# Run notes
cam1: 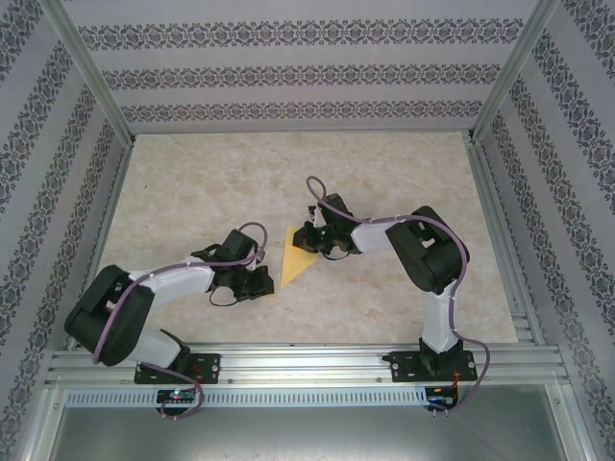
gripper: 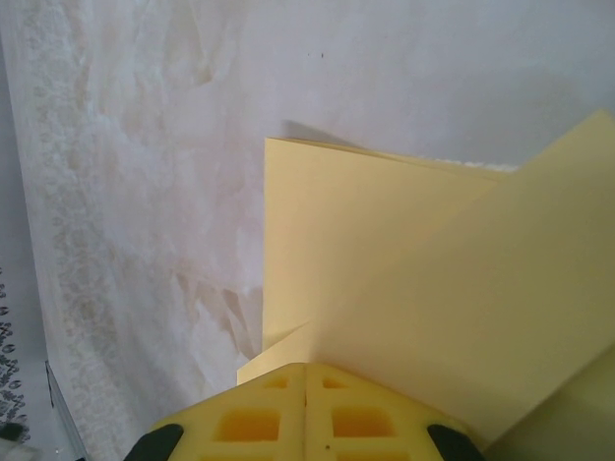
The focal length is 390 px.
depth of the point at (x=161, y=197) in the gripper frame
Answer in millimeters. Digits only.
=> 152
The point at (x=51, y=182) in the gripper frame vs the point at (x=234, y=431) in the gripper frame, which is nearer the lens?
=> point at (x=234, y=431) in the gripper frame
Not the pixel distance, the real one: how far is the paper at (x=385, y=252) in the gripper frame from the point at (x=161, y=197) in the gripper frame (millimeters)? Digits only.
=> 109
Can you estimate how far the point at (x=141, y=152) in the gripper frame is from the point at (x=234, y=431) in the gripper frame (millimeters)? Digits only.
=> 131
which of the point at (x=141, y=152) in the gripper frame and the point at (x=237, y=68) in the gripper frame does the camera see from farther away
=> point at (x=141, y=152) in the gripper frame
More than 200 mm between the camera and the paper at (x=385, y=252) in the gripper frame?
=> Nope.
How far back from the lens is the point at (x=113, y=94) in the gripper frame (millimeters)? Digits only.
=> 179
